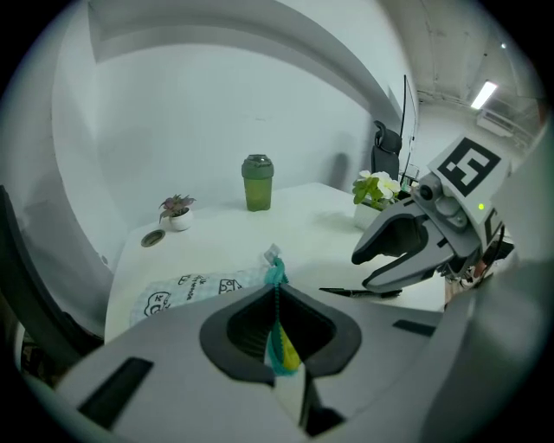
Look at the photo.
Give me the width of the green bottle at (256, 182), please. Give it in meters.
0.07 meters.

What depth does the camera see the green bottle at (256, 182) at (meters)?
0.33 meters.

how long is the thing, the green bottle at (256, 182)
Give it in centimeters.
15 centimeters.

